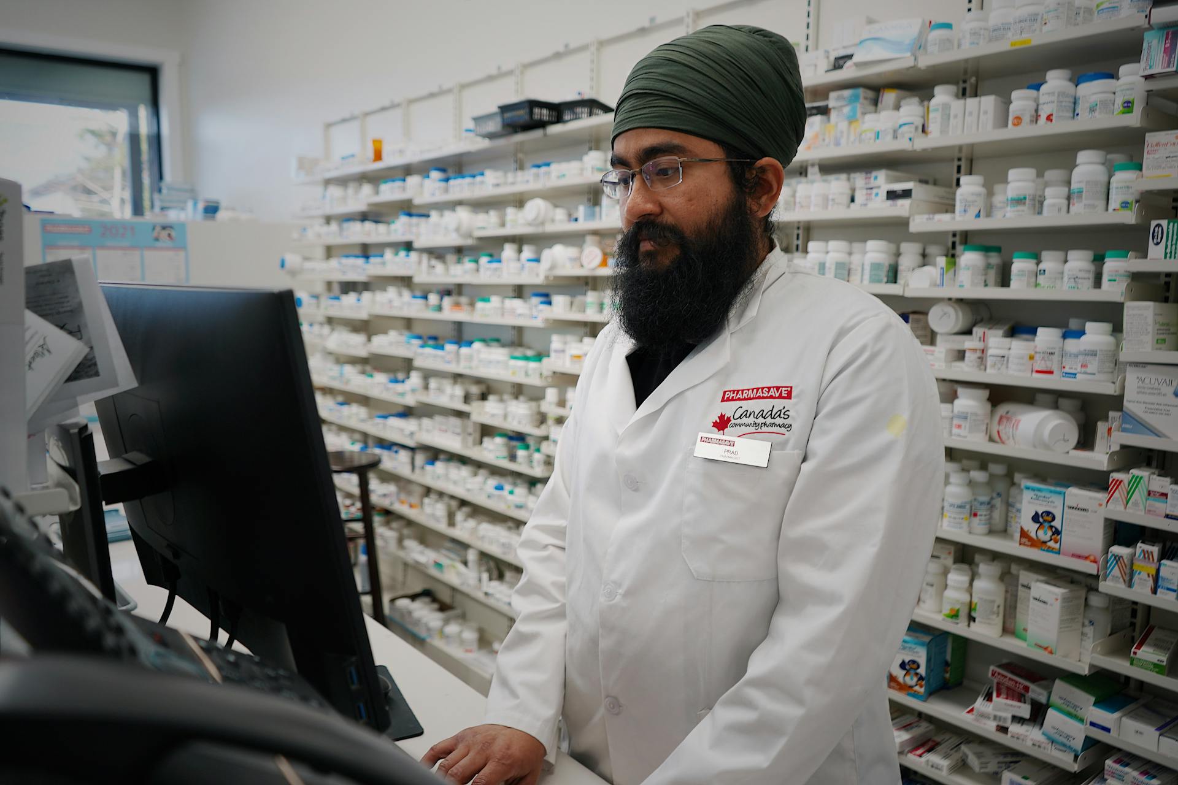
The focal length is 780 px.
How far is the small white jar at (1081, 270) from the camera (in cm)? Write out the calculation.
Edge pixels: (1079, 249), (1079, 290)
Physical size ≈ 10.2 cm
Apparent size = 290 - 249 = 41 px
Distance from the camera = focal length · physical size / apparent size = 780 · 10.2 / 41 = 194.0 cm
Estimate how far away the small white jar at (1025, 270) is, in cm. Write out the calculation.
Edge pixels: (1023, 251), (1023, 288)
Physical size ≈ 10.0 cm
Apparent size = 288 - 251 = 37 px
Distance from the camera = focal length · physical size / apparent size = 780 · 10.0 / 37 = 210.8 cm
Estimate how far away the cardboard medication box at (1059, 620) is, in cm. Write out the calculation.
Edge pixels: (1059, 581), (1051, 654)
Physical size ≈ 19.6 cm
Apparent size = √((1059 - 1051)² + (654 - 581)²) = 73 px
Distance from the camera = focal length · physical size / apparent size = 780 · 19.6 / 73 = 209.4 cm
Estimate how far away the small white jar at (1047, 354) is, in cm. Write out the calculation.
Edge pixels: (1049, 327), (1046, 376)
Physical size ≈ 12.9 cm
Apparent size = √((1049 - 1046)² + (376 - 327)²) = 49 px
Distance from the camera = focal length · physical size / apparent size = 780 · 12.9 / 49 = 205.3 cm
